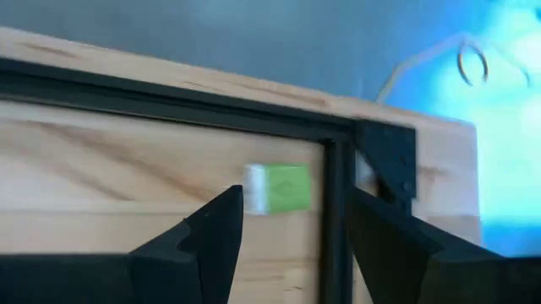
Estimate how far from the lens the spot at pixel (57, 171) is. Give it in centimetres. 16.2 centimetres
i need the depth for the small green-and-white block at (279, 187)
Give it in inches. 8.0 inches
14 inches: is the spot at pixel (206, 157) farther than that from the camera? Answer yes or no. no
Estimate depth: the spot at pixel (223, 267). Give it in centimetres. 7.5 centimetres
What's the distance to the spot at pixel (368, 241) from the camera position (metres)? 0.085 metres
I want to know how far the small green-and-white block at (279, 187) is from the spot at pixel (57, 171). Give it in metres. 0.141 metres
